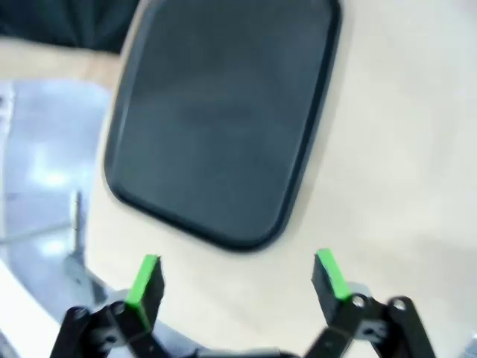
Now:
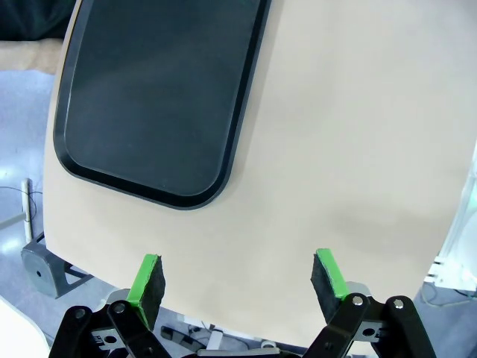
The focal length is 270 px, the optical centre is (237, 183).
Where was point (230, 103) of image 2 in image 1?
[294, 146]
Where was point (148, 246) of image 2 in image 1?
[194, 284]
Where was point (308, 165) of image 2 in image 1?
[371, 218]
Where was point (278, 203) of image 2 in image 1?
[335, 256]
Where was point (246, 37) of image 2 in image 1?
[313, 75]
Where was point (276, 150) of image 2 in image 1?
[339, 200]
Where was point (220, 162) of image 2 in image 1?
[279, 208]
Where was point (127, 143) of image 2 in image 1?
[182, 178]
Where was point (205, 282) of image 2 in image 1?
[249, 326]
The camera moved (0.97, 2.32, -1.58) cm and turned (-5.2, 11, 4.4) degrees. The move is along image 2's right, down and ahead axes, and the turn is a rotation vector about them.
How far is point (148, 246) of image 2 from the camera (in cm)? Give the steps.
Same point in image 1: (194, 284)
Lens distortion: too large to triangulate
Depth ≈ 34.8 cm
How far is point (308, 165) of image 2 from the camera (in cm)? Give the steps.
Same point in image 1: (371, 218)
Lens distortion: too large to triangulate
Depth ≈ 29.5 cm
